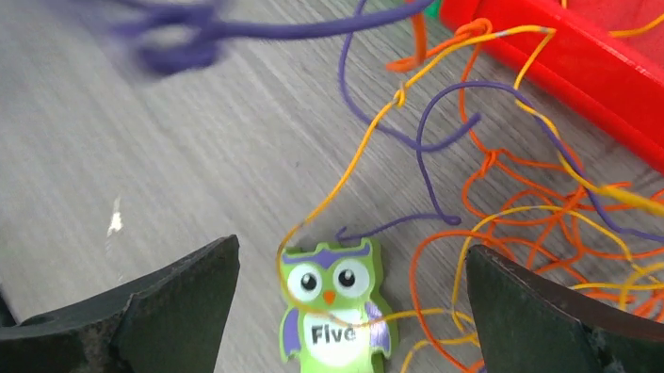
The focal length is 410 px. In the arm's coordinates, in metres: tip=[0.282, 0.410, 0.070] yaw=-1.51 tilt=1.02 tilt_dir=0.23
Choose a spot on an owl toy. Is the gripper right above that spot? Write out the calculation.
Owl toy: pixel (332, 276)
Going straight down, the gripper lands at: (373, 251)
Gap right in the image ≈ -0.020 m
Gap up in the image ≈ -0.012 m
Image right, in the arm's axes = (cos(yaw), sin(yaw)) = (cos(-1.51), sin(-1.51)) = (0.061, -0.998)
Image up, in the arm's axes = (-sin(yaw), cos(yaw)) = (0.998, 0.061)
Move = gap right * image right + gap up * image up = -0.020 * (0.061, -0.998) + (-0.012) * (0.998, 0.061) = (-0.013, 0.019) m
Target = tip + move = (0.282, 0.410) + (-0.013, 0.019) = (0.269, 0.429) m
Length of the move = sqrt((-0.013)^2 + 0.019^2) = 0.023 m
Lined up (within 0.02 m)? 0.023 >= 0.02, so no
